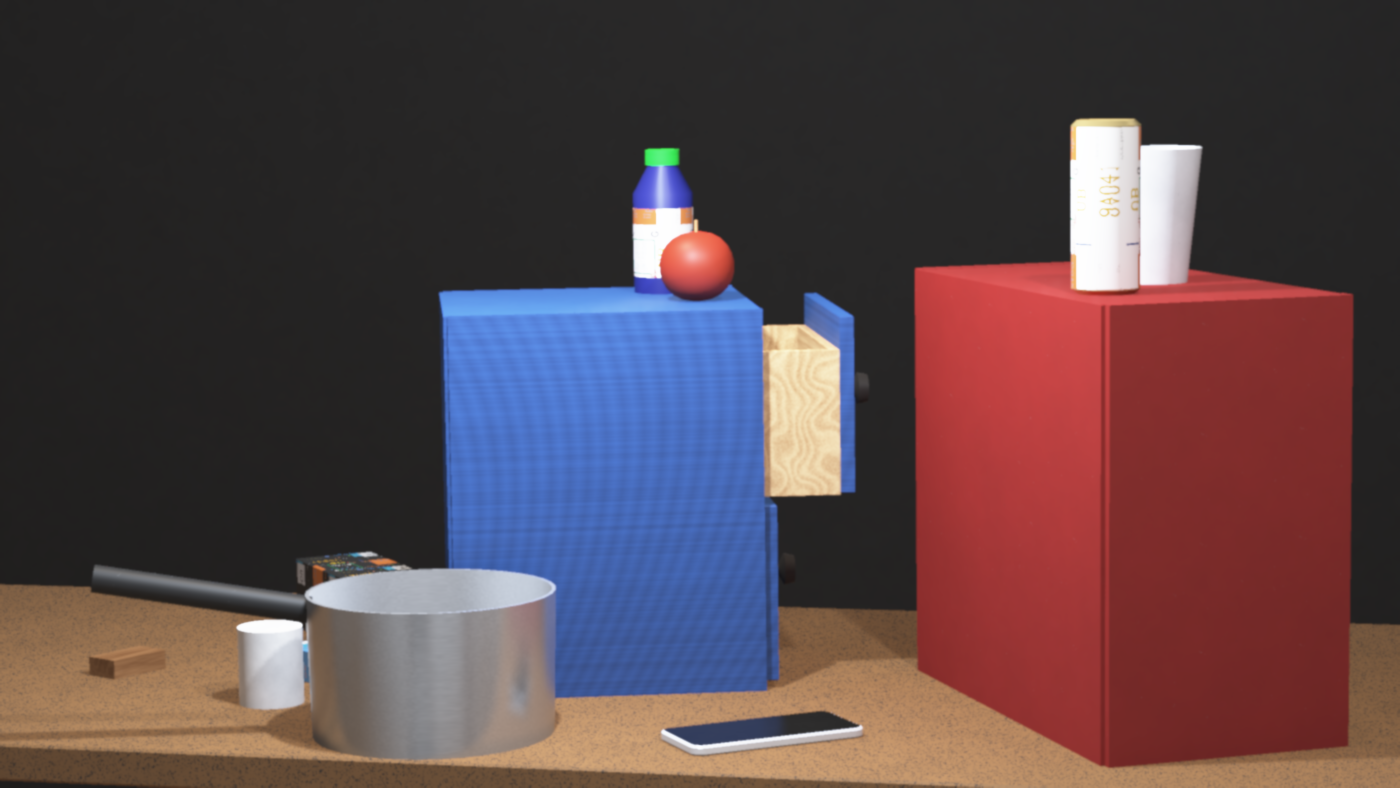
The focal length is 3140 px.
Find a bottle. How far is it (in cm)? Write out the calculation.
Pixel: (658, 216)
Edge pixels: (633, 221), (692, 221)
Apparent size = 692 - 633 = 59 px
True size ~ 5.2 cm
Distance from the camera = focal length * true size / apparent size = 3140 * 5.2 / 59 = 276.7 cm
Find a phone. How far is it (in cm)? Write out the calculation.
Pixel: (761, 733)
Edge pixels: (669, 743), (853, 722)
Apparent size = sqrt((853 - 669)**2 + (743 - 722)**2) = 185 px
True size ~ 15.3 cm
Distance from the camera = focal length * true size / apparent size = 3140 * 15.3 / 185 = 259.7 cm
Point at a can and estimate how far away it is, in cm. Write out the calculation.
Pixel: (1106, 207)
Edge pixels: (1105, 119), (1105, 295)
Apparent size = 295 - 119 = 176 px
True size ~ 13.4 cm
Distance from the camera = focal length * true size / apparent size = 3140 * 13.4 / 176 = 239.1 cm
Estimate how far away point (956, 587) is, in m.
2.638
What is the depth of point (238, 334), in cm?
533.6
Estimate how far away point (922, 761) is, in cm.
239.7
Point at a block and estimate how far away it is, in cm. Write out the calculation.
Pixel: (127, 662)
Edge pixels: (90, 670), (164, 654)
Apparent size = sqrt((164 - 90)**2 + (670 - 654)**2) = 76 px
True size ~ 6.6 cm
Distance from the camera = focal length * true size / apparent size = 3140 * 6.6 / 76 = 272.7 cm
